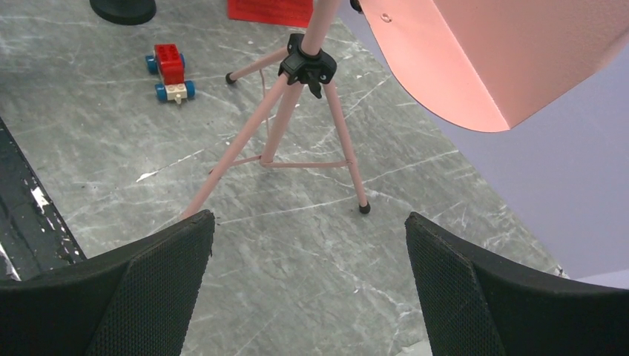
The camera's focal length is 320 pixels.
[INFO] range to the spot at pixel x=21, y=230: 0.406 m
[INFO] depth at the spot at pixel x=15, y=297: 0.054 m
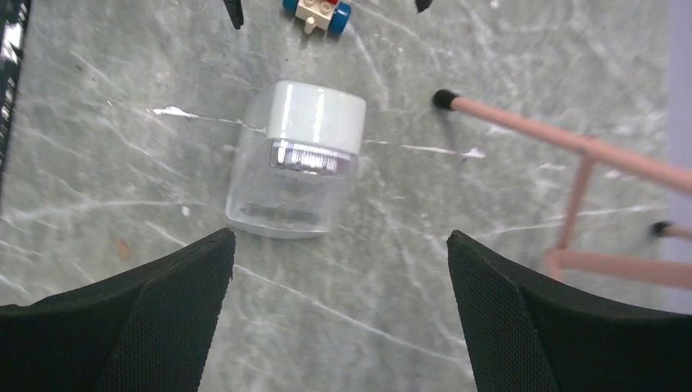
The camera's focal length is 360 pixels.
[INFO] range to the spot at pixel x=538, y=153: 0.408 m
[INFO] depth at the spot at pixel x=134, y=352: 0.084 m
